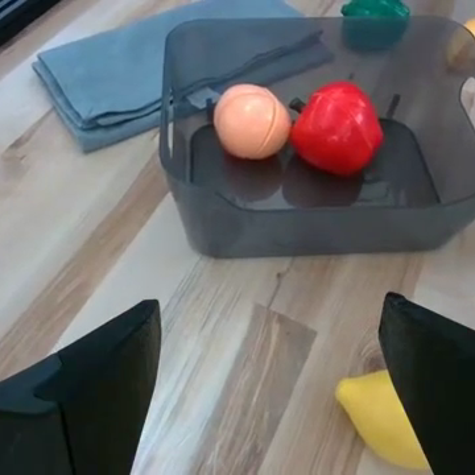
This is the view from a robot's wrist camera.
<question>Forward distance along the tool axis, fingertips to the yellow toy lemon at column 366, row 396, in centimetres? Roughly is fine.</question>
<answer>7 cm</answer>
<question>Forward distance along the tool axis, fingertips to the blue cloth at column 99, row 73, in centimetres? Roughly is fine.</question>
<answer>28 cm</answer>
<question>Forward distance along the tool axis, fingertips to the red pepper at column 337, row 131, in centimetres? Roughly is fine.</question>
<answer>18 cm</answer>
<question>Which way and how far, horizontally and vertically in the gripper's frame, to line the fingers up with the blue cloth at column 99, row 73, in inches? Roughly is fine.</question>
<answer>Left by 5 in, up by 3 in</answer>
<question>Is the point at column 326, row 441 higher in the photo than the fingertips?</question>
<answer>No</answer>
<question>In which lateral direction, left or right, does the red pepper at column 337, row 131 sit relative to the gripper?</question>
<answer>Right</answer>
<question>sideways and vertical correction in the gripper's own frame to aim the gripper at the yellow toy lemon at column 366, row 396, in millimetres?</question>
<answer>Right by 55 mm, down by 83 mm</answer>
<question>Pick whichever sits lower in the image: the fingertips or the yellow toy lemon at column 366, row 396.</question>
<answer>The yellow toy lemon at column 366, row 396</answer>
